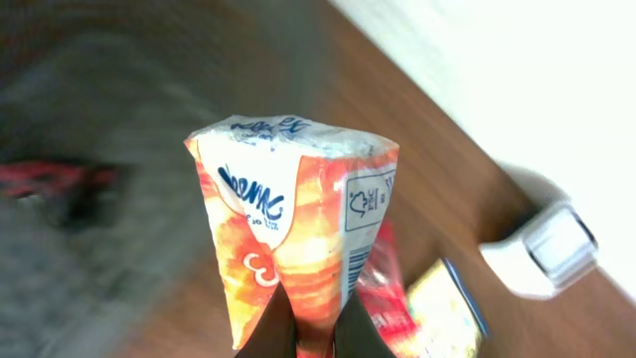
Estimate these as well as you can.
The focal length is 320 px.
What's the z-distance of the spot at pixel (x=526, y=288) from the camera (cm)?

47.2 centimeters.

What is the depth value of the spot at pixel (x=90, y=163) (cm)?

35.3 centimeters.

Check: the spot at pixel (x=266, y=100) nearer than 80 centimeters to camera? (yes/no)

Yes.

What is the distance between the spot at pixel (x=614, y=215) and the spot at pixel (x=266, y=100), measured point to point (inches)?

20.0 inches.

